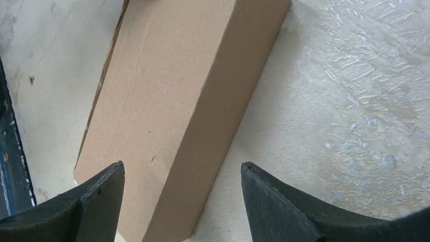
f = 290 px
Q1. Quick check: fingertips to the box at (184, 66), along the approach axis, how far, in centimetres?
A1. 5cm

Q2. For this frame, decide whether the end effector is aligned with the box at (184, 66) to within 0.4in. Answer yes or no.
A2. no

